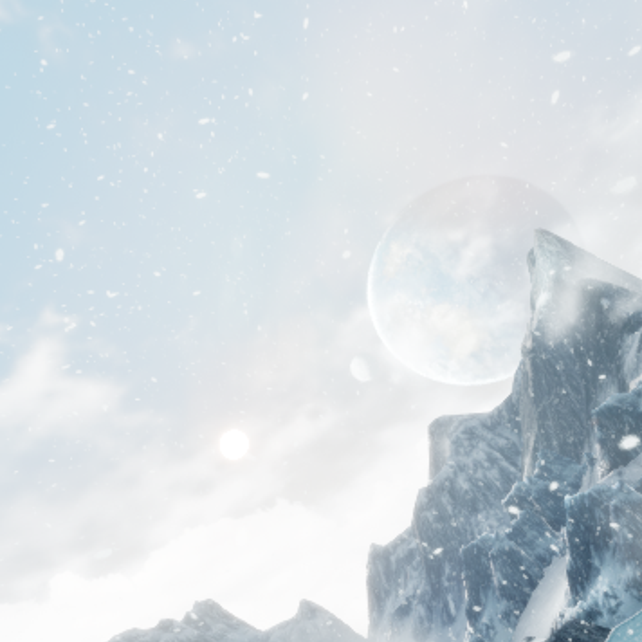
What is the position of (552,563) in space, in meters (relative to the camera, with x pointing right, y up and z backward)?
(17.24, -18.07, -43.54)

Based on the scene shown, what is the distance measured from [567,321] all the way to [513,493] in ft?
65.6

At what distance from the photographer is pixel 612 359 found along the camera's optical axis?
53343 millimetres

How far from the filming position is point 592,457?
161 feet

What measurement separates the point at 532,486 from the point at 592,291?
2099cm

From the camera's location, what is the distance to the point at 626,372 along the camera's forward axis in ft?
157

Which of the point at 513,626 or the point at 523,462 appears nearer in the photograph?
the point at 513,626

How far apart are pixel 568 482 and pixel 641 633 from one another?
27.6 meters

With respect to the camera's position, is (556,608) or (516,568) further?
(516,568)

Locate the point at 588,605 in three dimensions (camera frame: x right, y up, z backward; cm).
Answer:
(1331, -1413, -2915)

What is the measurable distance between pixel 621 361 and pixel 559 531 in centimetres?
1530

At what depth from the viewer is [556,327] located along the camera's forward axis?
62296mm

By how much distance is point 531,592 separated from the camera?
4219 centimetres

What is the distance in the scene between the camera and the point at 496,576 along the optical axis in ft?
144

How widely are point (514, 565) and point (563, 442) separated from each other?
49.9ft

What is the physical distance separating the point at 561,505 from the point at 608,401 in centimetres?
1189

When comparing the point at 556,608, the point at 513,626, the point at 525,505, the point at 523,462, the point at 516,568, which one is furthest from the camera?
the point at 523,462

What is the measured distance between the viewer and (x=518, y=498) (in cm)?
5209

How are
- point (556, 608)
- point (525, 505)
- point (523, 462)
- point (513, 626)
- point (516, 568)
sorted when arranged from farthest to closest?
point (523, 462), point (525, 505), point (516, 568), point (513, 626), point (556, 608)

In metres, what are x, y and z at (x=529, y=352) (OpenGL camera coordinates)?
(22.93, -3.50, -63.85)

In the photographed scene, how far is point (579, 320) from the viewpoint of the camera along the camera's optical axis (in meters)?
59.9

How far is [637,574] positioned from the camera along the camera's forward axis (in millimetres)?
29808

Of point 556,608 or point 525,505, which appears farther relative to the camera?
point 525,505
